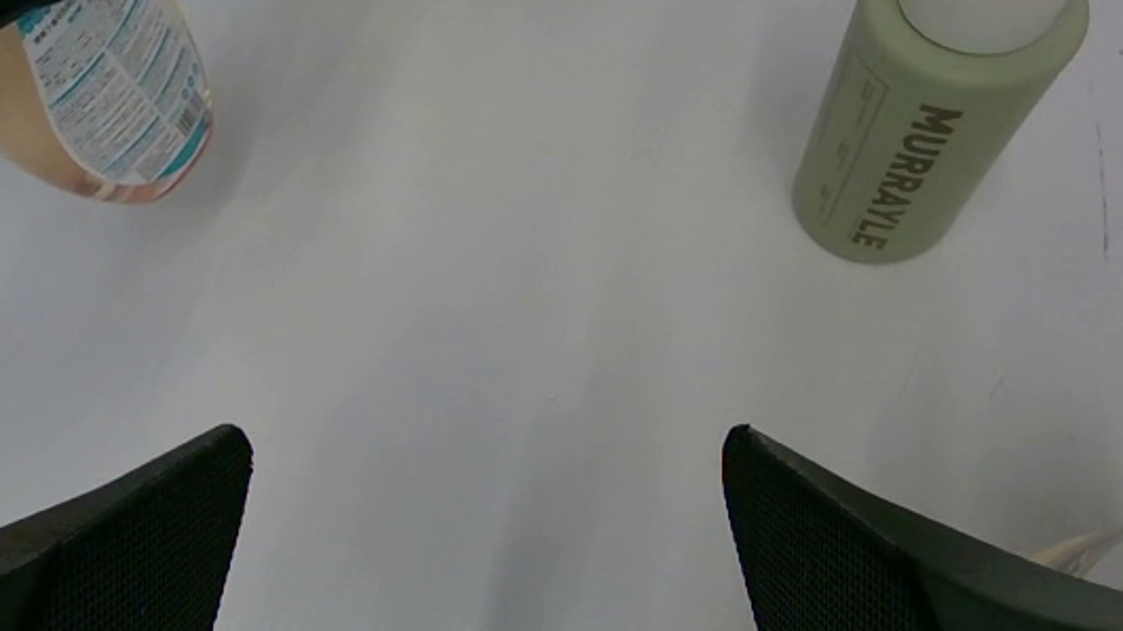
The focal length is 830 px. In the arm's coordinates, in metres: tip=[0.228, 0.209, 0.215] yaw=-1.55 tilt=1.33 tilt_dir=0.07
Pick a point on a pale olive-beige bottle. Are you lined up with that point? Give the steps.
Pale olive-beige bottle: pixel (969, 20)
Going straight down, the gripper lands at: (584, 598)
Offset right in the picture ≈ 0.136 m
Offset up in the picture ≈ 0.147 m
Picture right, in the arm's axes = (cos(yaw), sin(yaw)) = (cos(-1.55), sin(-1.55)) = (0.021, -1.000)
Picture up, in the arm's axes = (-sin(yaw), cos(yaw)) = (1.000, 0.021)
Move = offset right × picture right + offset up × picture up = 0.136 × (0.021, -1.000) + 0.147 × (1.000, 0.021) = (0.150, -0.133) m
Goal = tip + move = (0.228, 0.209) + (0.150, -0.133) = (0.378, 0.076) m
Length of the move = √(0.150² + (-0.133)²) = 0.200 m
Lined up (within 0.02 m)? 0.200 ≥ 0.02, so no
